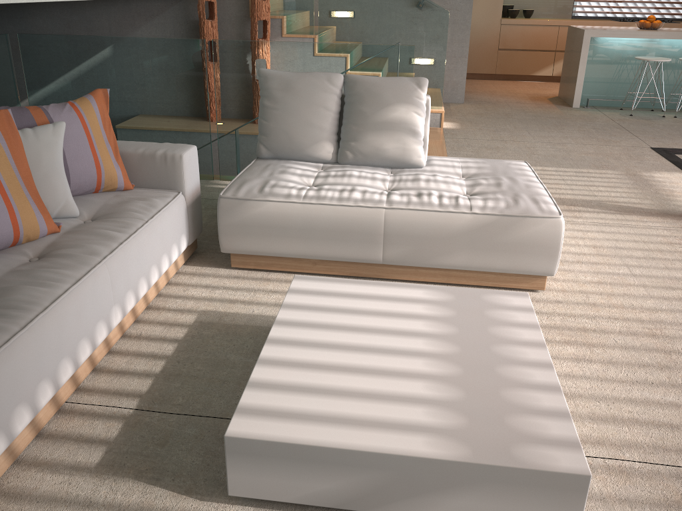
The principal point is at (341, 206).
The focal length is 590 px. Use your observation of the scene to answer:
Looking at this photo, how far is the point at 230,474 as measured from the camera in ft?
5.04

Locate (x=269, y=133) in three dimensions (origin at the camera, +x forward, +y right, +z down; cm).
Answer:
(327, -40, -40)

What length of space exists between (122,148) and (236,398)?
142cm

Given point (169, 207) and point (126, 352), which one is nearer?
point (126, 352)

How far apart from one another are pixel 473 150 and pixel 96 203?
3397 mm

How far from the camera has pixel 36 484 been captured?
1.65 m

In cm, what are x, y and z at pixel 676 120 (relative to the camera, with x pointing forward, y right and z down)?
(648, 369, -95)

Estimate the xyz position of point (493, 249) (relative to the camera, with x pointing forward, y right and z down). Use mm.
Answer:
(2647, 687, 197)

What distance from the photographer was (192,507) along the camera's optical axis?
159 cm

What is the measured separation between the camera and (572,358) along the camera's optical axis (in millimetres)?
2256

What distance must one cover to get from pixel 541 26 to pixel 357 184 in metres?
6.91

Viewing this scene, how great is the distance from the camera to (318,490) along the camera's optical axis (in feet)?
4.98

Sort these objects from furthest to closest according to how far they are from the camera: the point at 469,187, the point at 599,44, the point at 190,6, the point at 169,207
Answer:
the point at 599,44
the point at 190,6
the point at 469,187
the point at 169,207

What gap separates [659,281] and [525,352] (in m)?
1.40

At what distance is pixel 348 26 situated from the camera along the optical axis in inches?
228

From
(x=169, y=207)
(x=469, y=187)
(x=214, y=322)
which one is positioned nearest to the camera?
(x=214, y=322)

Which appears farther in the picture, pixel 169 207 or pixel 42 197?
pixel 169 207

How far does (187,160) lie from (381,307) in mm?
1266

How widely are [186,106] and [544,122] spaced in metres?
3.92

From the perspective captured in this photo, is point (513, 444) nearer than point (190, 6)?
Yes

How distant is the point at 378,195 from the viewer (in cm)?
277

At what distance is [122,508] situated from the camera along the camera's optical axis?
62.2 inches

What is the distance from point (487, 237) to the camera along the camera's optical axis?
2.63m
